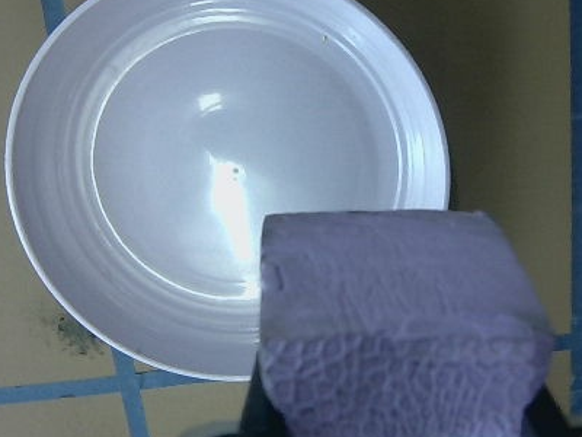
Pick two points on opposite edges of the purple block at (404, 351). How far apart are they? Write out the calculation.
Physical span ≈ 5.4 cm
Opposite edges: (259, 351), (550, 351)
Span in the image = 550 - 259 = 291 px
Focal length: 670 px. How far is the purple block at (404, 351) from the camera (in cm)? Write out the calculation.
Depth = focal length * physical span / span in the image = 670 * 5.4 / 291 = 12.4 cm
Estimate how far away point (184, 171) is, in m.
0.32
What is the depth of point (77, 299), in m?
0.32
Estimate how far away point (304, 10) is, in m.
0.29
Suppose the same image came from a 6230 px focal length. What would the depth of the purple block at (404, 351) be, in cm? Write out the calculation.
Depth = focal length * physical span / span in the image = 6230 * 5.4 / 291 = 115.6 cm
